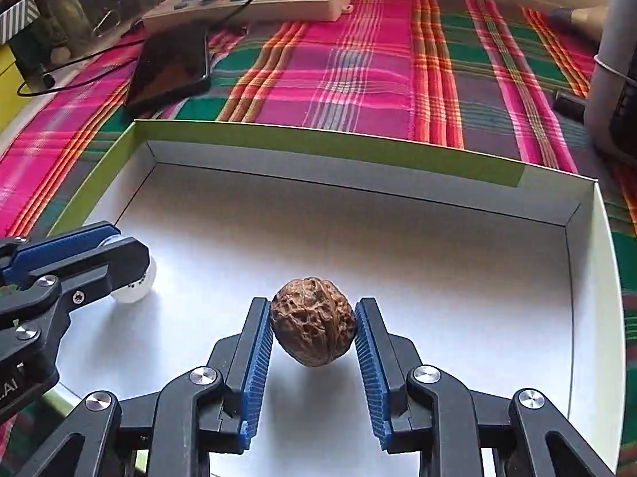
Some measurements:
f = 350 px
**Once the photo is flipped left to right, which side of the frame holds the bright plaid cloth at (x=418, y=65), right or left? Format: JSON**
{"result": "left"}

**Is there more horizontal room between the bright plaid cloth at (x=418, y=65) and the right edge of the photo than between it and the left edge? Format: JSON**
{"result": "no"}

